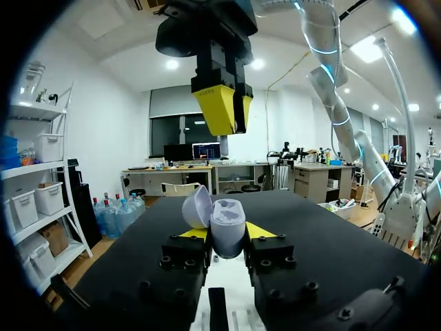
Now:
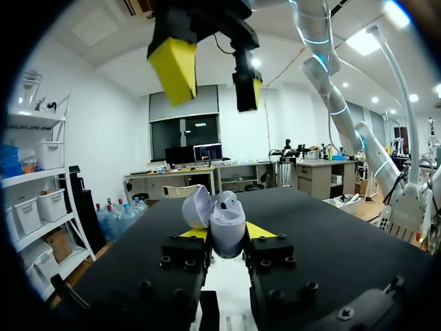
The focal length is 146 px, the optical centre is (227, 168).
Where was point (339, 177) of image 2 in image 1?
[335, 182]
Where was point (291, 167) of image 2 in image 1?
[288, 170]
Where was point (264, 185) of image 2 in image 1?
[261, 186]
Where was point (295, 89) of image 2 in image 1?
[297, 92]
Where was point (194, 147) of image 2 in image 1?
[193, 145]
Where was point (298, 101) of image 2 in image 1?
[299, 104]
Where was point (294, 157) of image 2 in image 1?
[292, 160]
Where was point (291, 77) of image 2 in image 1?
[293, 80]
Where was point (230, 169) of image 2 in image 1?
[228, 168]
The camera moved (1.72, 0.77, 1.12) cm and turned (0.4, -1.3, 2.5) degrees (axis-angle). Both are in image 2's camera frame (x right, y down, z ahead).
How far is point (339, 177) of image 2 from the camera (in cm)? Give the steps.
Match in image 1: (335, 182)
Lens distortion: too large to triangulate
Depth by eye: about 166.7 cm
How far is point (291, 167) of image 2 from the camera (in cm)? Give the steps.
Match in image 1: (288, 170)
Lens distortion: too large to triangulate
Depth by eye: about 218.5 cm
